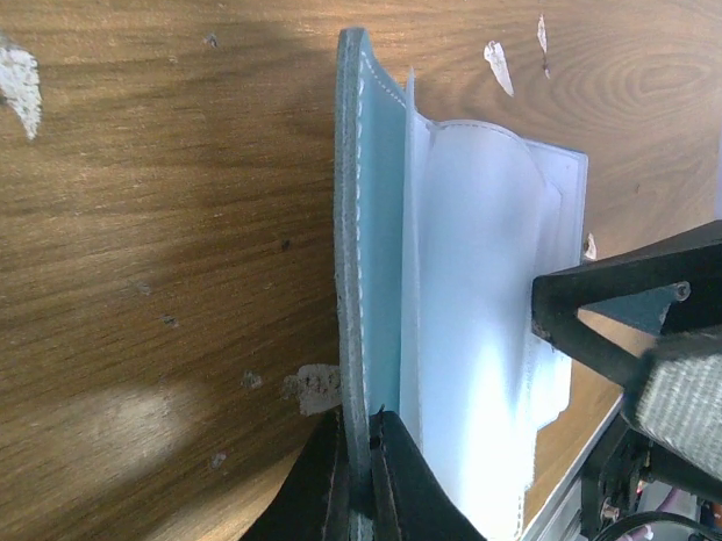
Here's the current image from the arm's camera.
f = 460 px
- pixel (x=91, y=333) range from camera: 3.0 in
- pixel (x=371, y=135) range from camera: 3.3 in
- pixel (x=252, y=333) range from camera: 3.8 in
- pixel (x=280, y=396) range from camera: 4.1 in
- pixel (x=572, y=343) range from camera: 5.1 in
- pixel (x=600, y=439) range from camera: 11.2 in
